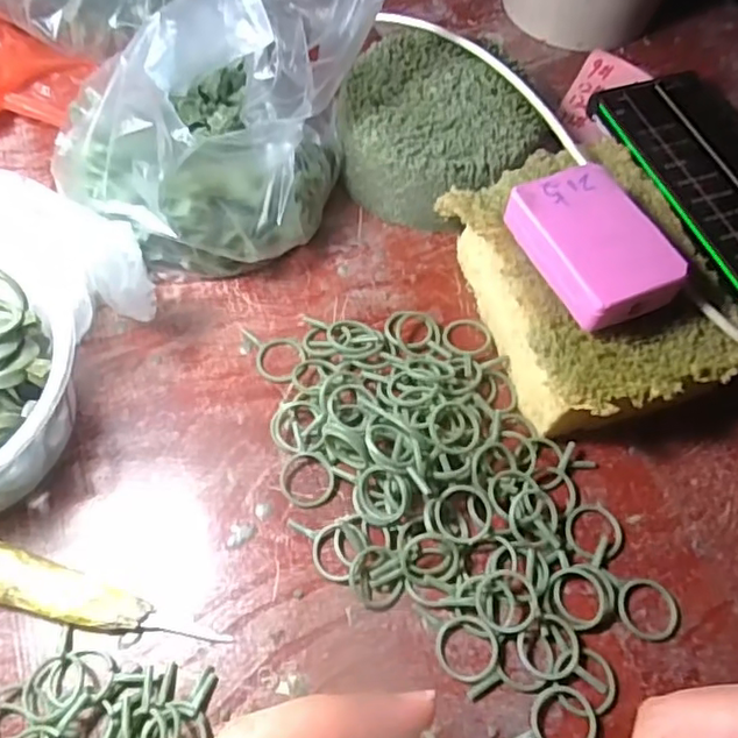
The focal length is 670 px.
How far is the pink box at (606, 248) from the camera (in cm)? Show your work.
Edge pixels: (546, 176), (648, 313)
Physical span ≈ 7.0 cm
Span in pixels = √((648 - 546)² + (313 - 176)²) = 171 px
Depth = focal length × physical span / span in pixels = 670 × 7.0 / 171 = 27.4 cm
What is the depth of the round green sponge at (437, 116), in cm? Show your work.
Edge pixels: (359, 55), (490, 185)
Physical span ≈ 9.6 cm
Span in pixels = √((490 - 359)² + (185 - 55)²) = 185 px
Depth = focal length × physical span / span in pixels = 670 × 9.6 / 185 = 34.8 cm
